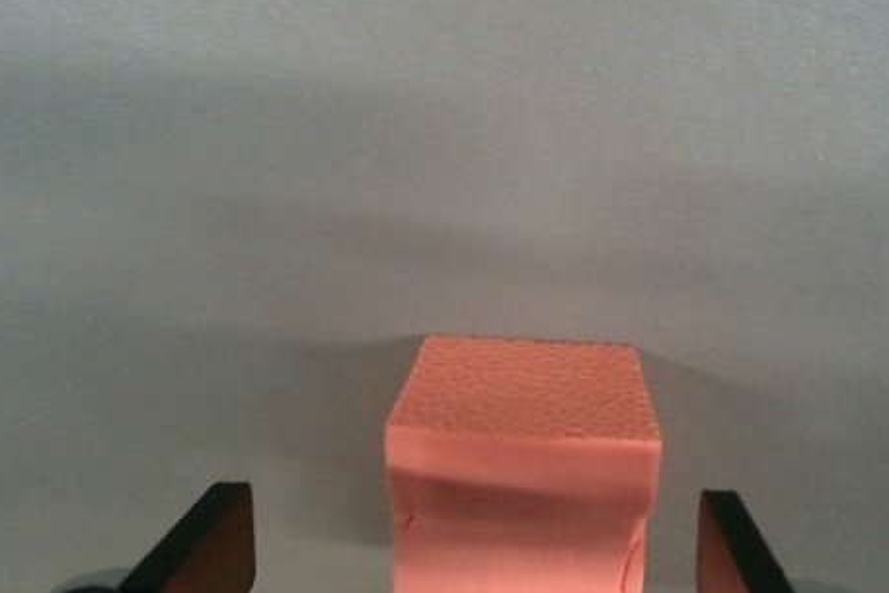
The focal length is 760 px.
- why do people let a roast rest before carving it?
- resting helps the meat hold on to its juices when it's cut.
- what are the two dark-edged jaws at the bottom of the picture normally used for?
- they're normally used to grip and pick things up.
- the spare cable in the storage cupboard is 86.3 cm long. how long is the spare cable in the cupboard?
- 86.3 cm
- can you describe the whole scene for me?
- a reddish-orange block with a bumpy top face sits on a plain grey surface, near the bottom of the view. a dark gripper jaw pokes in on either side of it, and soft shadows fall across the surface. nothing else is around.
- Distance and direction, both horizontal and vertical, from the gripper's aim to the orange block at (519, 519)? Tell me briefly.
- You point straight at the orange block at (519, 519) after moving 9mm right and 4mm up.
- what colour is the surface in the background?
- plain grey
